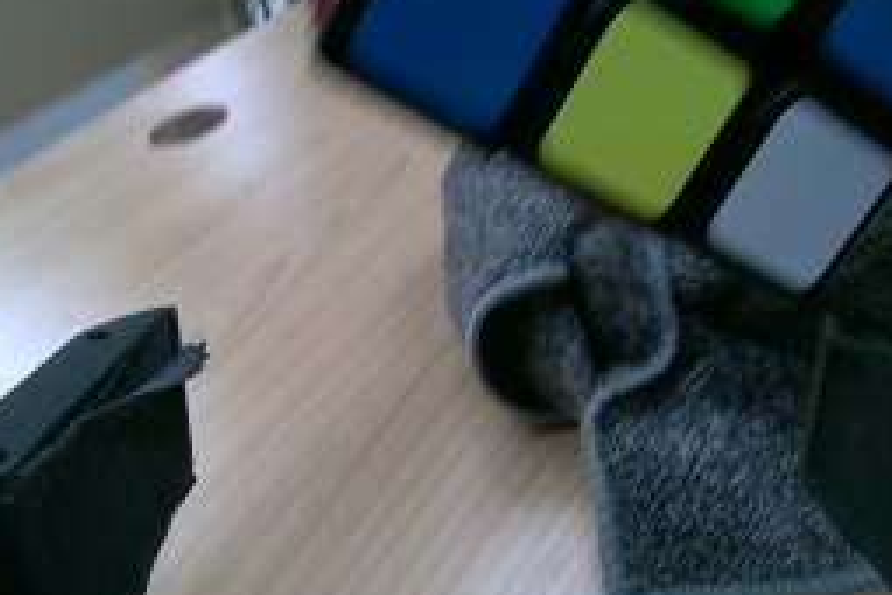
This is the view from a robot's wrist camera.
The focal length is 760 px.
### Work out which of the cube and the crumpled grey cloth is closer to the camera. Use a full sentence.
In the depth comparison of the cube and the crumpled grey cloth, the closer one is the cube.

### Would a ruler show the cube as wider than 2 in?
No.

